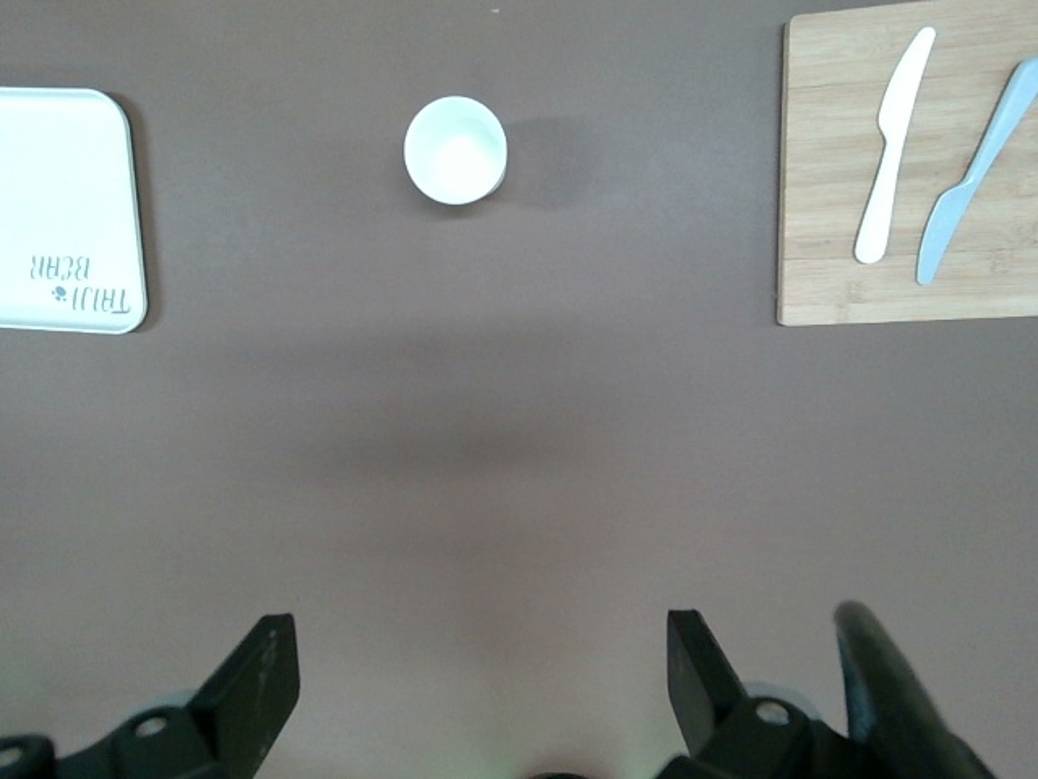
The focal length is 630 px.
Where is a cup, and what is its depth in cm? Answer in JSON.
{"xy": [456, 146], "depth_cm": 49.8}
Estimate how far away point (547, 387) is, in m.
0.577
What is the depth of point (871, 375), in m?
0.540
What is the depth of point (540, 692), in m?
0.650
